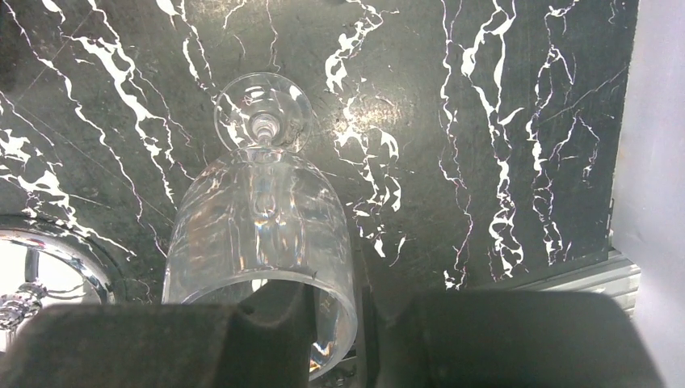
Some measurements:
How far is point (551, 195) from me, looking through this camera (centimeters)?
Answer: 34.9
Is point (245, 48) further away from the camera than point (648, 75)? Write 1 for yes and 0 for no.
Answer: 0
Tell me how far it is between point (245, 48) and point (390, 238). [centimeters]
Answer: 21.1
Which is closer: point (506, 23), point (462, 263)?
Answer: point (506, 23)
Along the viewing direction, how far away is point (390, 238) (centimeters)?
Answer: 34.6
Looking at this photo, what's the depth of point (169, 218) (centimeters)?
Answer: 30.4
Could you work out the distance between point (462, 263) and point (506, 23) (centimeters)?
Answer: 23.0
